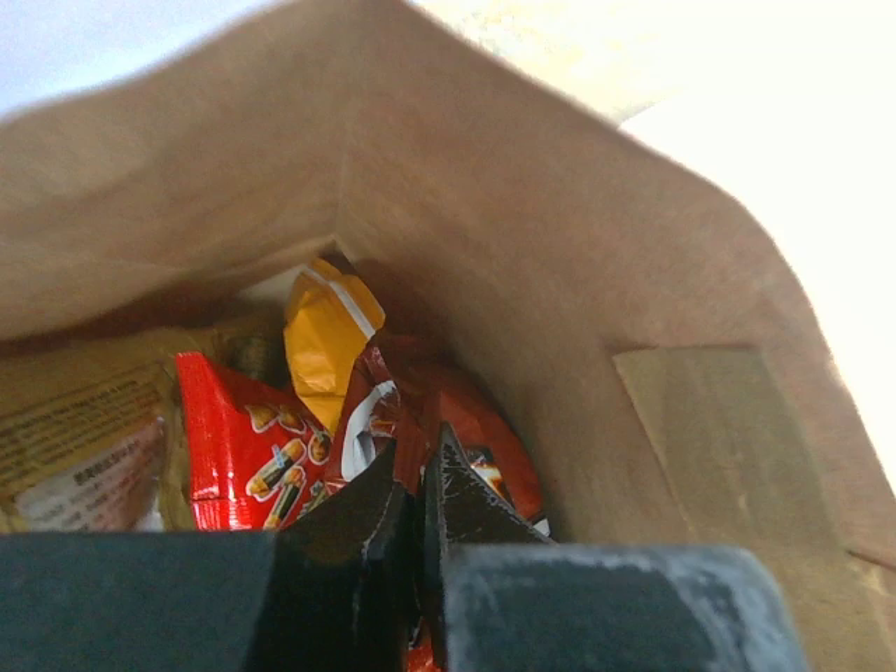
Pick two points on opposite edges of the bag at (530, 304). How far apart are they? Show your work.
Physical size: about 11.2 cm
Opposite edges: (31, 110), (866, 436)
Apparent size = sqrt((866 - 31)^2 + (436 - 110)^2) = 896 px
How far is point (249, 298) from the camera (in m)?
0.280
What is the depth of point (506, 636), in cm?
2.9
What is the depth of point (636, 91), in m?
0.347
